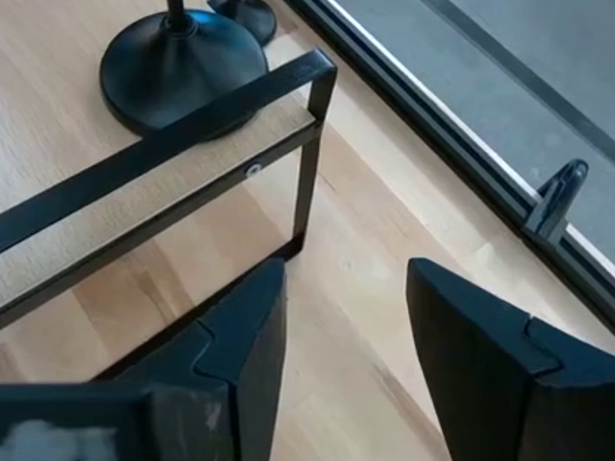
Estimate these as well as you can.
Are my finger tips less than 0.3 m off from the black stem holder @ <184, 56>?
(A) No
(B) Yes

B

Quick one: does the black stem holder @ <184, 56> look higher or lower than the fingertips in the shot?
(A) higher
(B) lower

A

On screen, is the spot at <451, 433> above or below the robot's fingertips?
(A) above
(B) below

B

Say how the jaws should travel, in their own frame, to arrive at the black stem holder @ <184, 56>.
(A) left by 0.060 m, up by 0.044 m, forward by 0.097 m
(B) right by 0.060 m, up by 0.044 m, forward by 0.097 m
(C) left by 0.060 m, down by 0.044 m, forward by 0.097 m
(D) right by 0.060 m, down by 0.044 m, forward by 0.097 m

A

